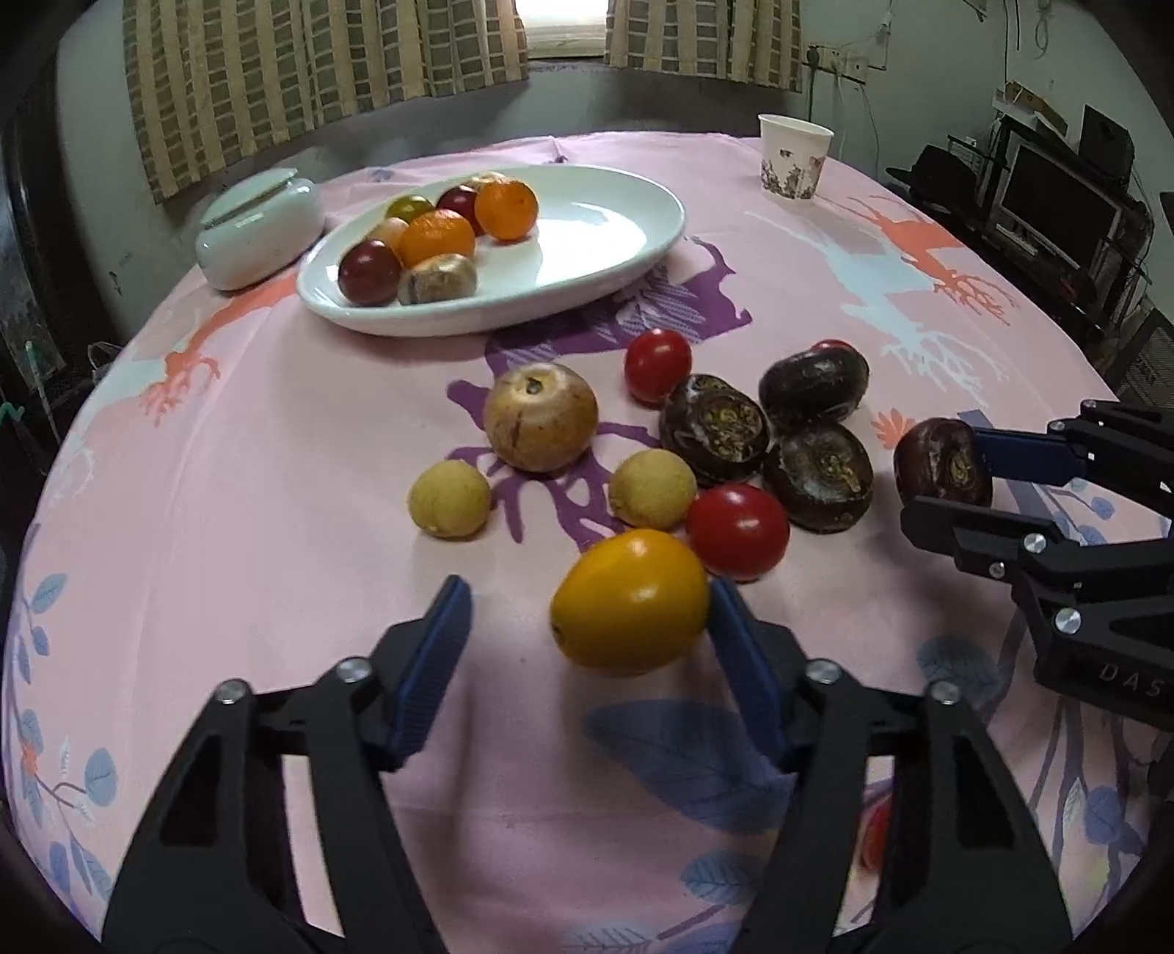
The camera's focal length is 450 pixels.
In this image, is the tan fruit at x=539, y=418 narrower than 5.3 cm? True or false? True.
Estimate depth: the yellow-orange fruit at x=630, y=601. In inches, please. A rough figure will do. Approximately 4 in.
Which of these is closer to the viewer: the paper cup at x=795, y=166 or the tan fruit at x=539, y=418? The tan fruit.
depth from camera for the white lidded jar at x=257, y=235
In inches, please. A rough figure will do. Approximately 11 in.
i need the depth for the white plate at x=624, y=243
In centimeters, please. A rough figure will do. Approximately 27 cm.
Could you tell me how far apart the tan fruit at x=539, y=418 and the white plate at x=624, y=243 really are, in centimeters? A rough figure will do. Approximately 18 cm.
